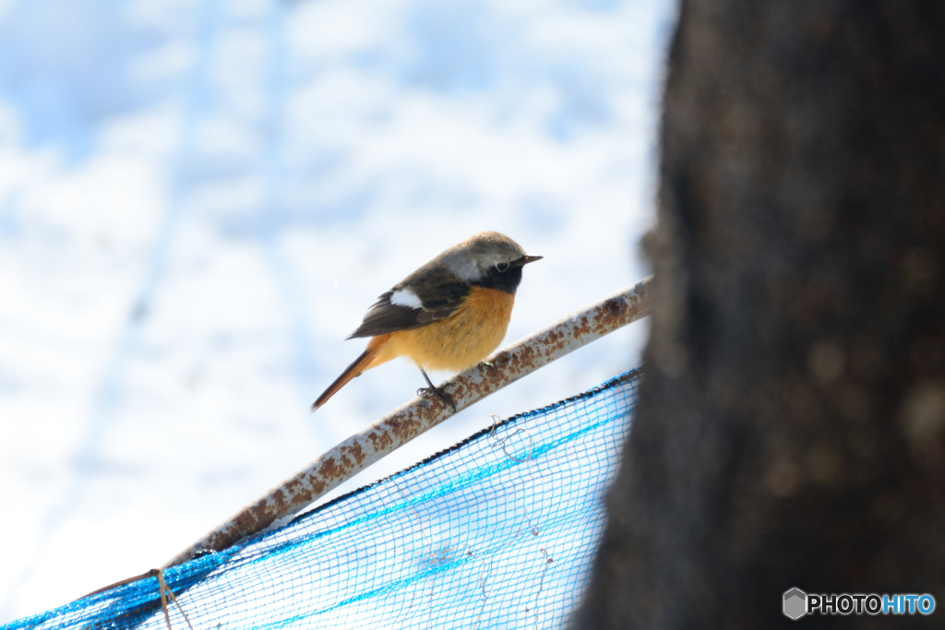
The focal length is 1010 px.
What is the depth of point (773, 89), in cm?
24.5
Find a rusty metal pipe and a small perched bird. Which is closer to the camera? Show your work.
Rusty metal pipe: at (427, 412), depth ≈ 46.5 cm
Small perched bird: at (442, 311), depth ≈ 57.6 cm
Comparison: 46.5 < 57.6
Answer: rusty metal pipe
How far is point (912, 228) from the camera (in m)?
0.24
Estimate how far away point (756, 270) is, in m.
0.25
